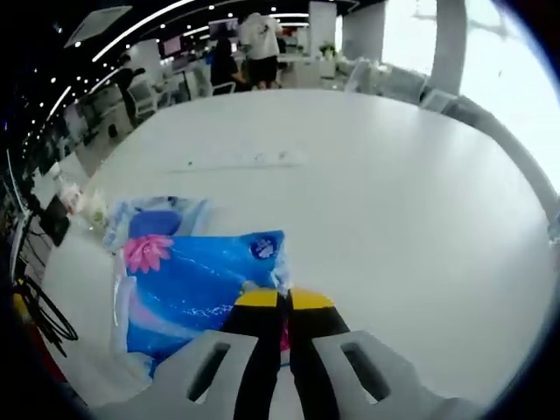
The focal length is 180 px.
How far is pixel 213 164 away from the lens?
341 millimetres

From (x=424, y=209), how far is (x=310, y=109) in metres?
0.44

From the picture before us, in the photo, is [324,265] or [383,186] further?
[383,186]

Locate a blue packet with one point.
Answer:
(188, 287)

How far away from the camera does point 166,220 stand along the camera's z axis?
0.780 ft

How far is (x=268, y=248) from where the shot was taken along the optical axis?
124 millimetres

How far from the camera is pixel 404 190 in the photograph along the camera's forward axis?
278 mm

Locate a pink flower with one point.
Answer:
(146,251)

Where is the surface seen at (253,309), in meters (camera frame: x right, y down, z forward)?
(-0.015, 0.051, 0.081)

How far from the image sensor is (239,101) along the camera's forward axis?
24.42 inches

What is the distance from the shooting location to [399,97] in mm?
1476

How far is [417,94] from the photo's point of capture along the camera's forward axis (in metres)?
1.35

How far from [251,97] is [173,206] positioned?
592 mm

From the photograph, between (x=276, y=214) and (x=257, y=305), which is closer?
(x=257, y=305)

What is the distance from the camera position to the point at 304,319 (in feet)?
0.24

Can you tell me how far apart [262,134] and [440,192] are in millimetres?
413

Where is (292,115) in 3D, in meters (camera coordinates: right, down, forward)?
(0.025, -0.264, 0.491)

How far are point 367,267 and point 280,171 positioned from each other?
0.683ft

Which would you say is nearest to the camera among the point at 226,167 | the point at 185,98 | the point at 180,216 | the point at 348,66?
the point at 180,216
